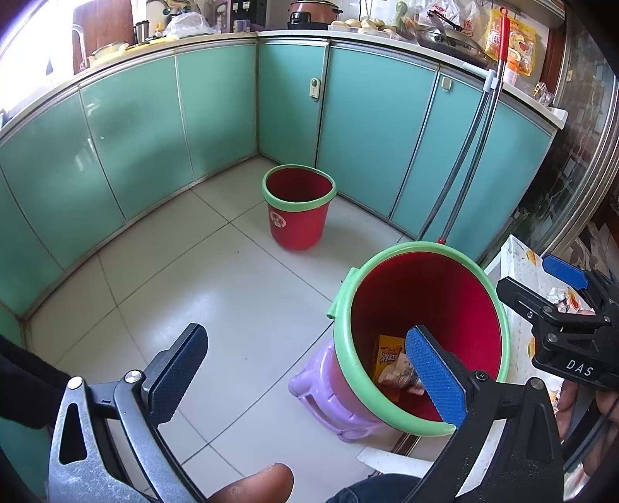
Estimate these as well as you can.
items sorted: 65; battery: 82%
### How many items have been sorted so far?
65 items

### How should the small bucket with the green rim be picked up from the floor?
Grip its rim firmly from one side and lift it slowly, keeping it upright in case anything is inside.

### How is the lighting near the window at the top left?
Very bright and overexposed

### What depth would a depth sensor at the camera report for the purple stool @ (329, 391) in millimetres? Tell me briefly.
Looks like 389 mm.

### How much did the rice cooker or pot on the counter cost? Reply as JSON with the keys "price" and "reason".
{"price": null, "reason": "The photo doesn't show what it cost."}

